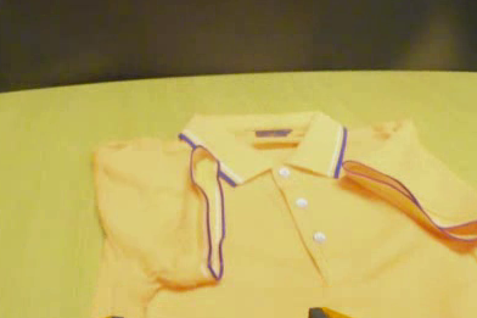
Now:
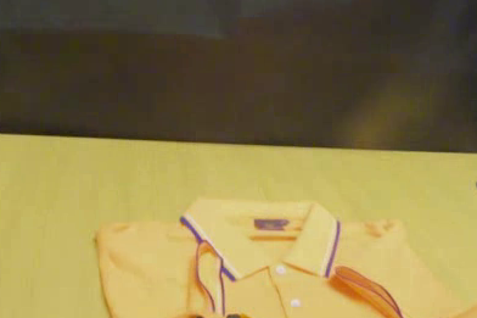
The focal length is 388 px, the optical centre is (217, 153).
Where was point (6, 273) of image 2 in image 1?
[2, 201]
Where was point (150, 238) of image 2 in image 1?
[147, 154]
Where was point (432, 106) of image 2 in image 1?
[431, 23]
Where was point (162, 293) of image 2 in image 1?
[157, 201]
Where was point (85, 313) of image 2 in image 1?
[78, 228]
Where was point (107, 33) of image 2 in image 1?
out of view
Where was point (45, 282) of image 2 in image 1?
[40, 204]
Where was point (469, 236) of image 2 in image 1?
out of view
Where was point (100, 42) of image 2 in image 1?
out of view
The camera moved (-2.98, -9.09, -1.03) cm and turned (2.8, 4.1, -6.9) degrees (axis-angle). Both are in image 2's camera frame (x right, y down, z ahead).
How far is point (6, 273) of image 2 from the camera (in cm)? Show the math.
Match in image 1: (2, 201)
Lens distortion: too large to triangulate
Estimated depth ≈ 32.5 cm
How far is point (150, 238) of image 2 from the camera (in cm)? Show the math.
Match in image 1: (147, 154)
Lens distortion: too large to triangulate
Estimated depth ≈ 40.4 cm
